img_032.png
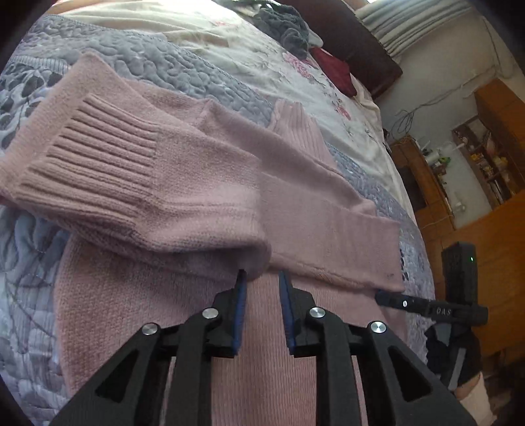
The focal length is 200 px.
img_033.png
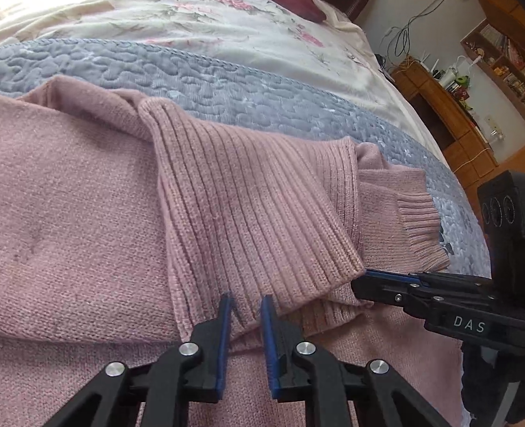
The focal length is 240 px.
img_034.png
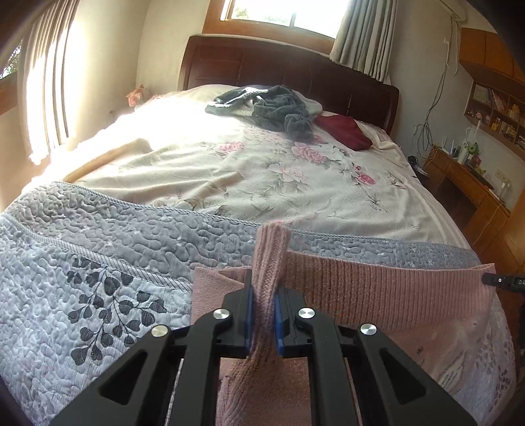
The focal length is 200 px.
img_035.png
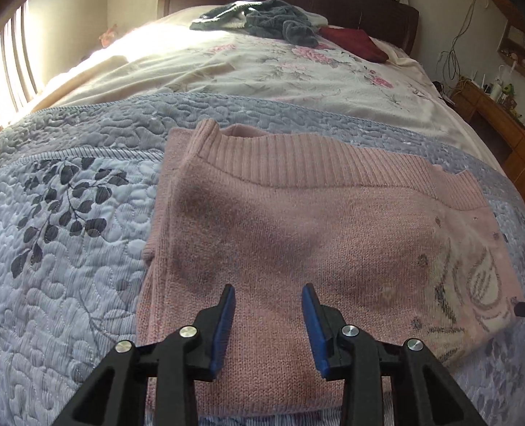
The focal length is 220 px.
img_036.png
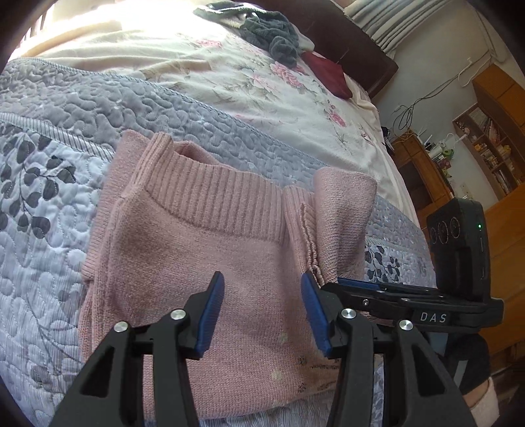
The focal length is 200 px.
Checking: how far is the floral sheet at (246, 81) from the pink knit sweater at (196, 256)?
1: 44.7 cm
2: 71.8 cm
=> 1
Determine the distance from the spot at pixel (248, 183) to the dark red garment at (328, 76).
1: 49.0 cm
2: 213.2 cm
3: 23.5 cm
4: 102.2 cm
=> 4
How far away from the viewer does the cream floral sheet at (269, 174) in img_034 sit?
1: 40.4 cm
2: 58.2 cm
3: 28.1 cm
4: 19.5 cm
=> 2
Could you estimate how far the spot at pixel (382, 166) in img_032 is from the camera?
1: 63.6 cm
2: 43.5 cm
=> 1
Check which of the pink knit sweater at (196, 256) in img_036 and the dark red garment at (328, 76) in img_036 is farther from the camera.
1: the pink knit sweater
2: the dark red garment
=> 2
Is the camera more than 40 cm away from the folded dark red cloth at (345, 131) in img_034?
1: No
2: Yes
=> 2
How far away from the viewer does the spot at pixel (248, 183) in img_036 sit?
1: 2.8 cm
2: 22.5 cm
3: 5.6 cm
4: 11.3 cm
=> 2
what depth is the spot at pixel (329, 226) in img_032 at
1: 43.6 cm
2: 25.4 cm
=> 2
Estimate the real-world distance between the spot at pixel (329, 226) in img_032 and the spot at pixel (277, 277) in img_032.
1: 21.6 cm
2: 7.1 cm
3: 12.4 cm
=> 3
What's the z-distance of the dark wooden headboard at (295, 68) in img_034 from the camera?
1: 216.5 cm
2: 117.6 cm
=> 2
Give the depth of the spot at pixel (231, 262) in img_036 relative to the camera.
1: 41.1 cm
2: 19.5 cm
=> 2
